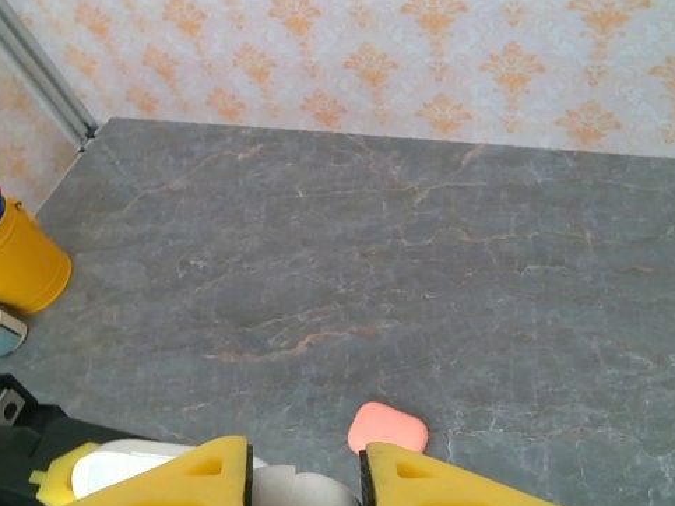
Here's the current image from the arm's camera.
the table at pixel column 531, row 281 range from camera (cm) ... 50
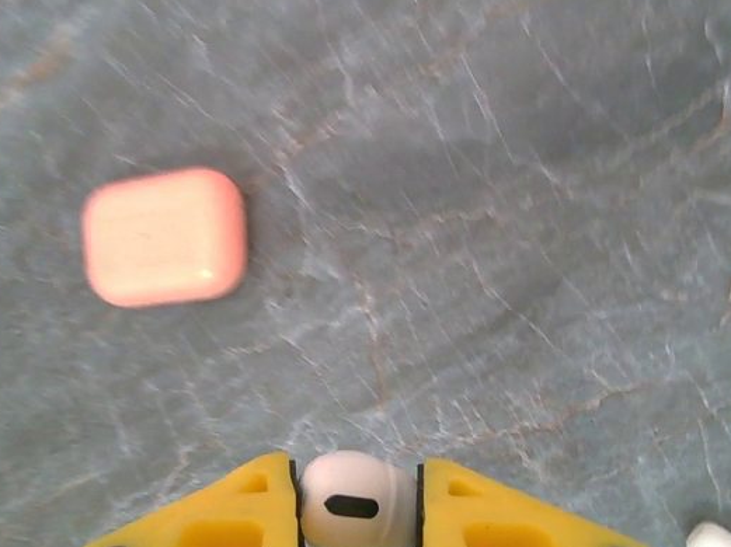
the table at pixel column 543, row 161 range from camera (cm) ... 17
